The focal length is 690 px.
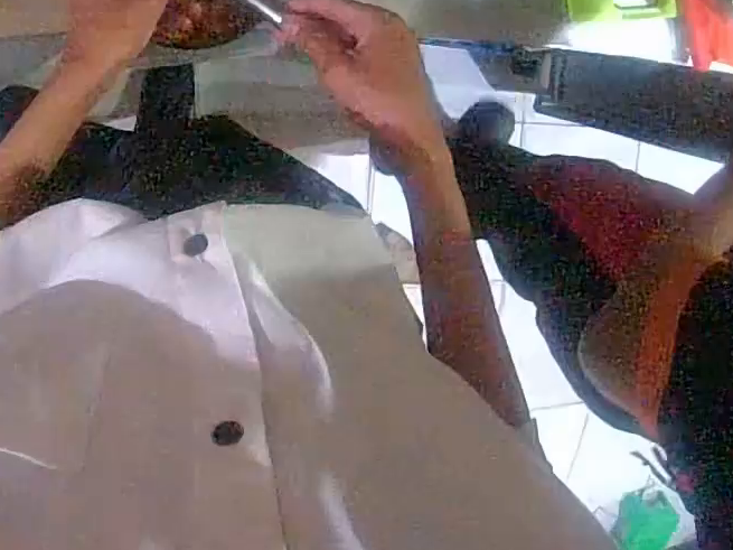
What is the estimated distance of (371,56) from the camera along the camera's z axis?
17.69 inches

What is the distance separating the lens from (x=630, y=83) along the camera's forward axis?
102.2 centimetres

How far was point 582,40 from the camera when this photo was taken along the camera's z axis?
0.723 meters

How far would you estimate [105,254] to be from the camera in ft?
1.109

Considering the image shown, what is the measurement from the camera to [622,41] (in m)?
0.731

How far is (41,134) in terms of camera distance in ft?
1.315

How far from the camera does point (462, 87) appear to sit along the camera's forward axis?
1.541m

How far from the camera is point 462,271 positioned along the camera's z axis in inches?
17.58
